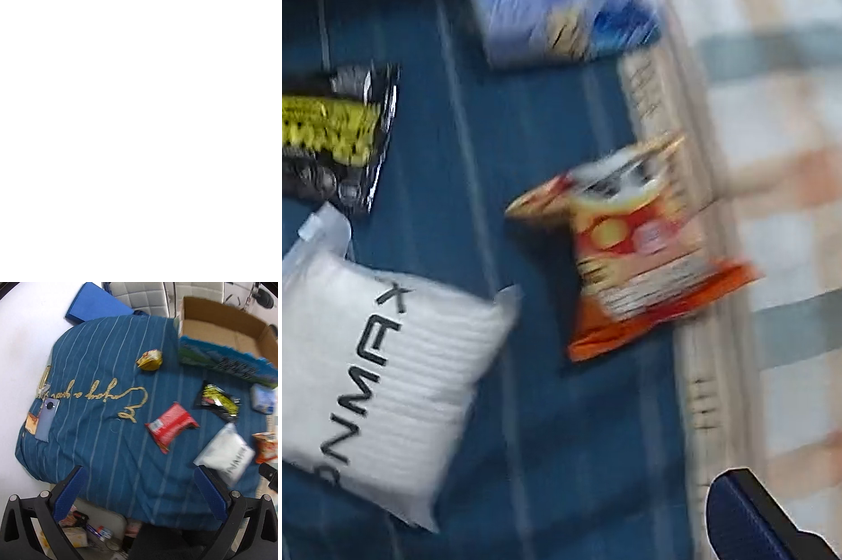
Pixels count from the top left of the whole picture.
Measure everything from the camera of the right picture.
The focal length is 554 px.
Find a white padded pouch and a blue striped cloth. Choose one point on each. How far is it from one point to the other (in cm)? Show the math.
White padded pouch: at (366, 369), depth ≈ 22.8 cm
Blue striped cloth: at (552, 513), depth ≈ 24.8 cm
Offset in the image plane ≈ 10.9 cm
Depth offset = 24.8 − 22.8 = 2.0 cm
Distance = √(offset in the image plane² + depth offset²) = √(10.9² + 2.0²) = 11.1 cm
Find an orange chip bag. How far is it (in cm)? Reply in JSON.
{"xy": [638, 252], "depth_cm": 21.7}
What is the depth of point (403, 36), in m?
0.25
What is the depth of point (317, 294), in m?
0.23
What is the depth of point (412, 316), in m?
0.23
